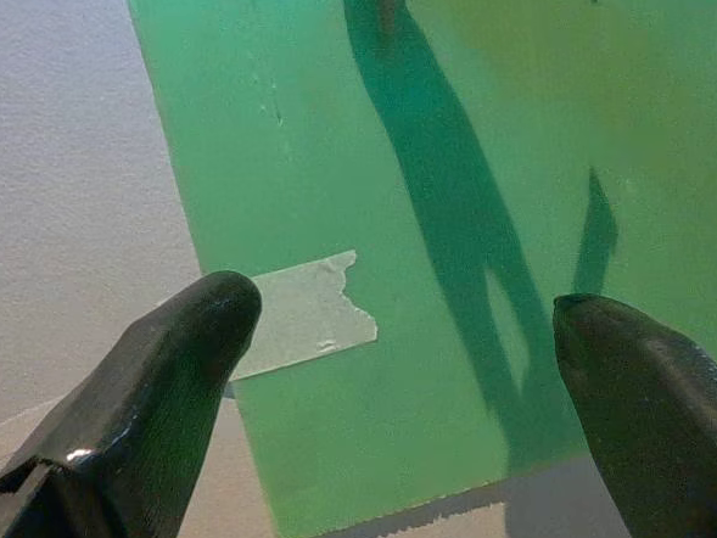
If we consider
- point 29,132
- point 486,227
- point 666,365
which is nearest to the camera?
point 666,365

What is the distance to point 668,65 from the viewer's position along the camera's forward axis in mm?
245

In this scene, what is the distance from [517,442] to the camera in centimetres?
27.3

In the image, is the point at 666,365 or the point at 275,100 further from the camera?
the point at 275,100

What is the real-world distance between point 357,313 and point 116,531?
18.1 centimetres

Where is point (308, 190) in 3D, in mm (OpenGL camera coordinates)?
(-23, 36, -225)

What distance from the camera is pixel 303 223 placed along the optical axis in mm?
227

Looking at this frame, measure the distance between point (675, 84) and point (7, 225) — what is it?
12.56 inches

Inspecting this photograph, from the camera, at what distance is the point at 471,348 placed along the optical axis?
255 mm

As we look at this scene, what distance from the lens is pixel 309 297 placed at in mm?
233

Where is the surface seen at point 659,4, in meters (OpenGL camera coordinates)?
(0.147, 0.130, -0.238)

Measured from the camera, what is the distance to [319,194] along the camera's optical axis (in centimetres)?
22.5

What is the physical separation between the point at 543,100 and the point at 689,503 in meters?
0.21

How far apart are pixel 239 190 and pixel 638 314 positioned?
175 millimetres

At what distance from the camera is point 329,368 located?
24.1 cm

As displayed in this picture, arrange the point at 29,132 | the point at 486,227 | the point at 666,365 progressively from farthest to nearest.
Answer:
the point at 486,227 > the point at 29,132 > the point at 666,365

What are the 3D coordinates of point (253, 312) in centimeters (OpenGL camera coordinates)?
(-2.1, -0.9, -10.0)

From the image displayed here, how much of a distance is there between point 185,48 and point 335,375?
16.2cm

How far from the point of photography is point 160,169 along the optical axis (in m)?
0.21

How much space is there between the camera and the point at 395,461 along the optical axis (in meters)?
0.26

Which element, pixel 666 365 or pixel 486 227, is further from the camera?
pixel 486 227

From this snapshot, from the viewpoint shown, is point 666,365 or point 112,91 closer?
point 666,365

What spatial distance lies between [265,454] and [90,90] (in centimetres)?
18.2
